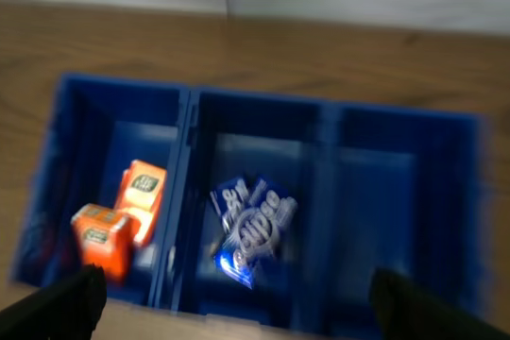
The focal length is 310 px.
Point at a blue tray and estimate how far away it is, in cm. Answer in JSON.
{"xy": [373, 163], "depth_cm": 28.1}
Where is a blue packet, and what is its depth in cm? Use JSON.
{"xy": [263, 222], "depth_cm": 23.9}
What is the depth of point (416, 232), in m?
0.26
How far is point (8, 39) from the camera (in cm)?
32.7
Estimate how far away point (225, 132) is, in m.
0.29
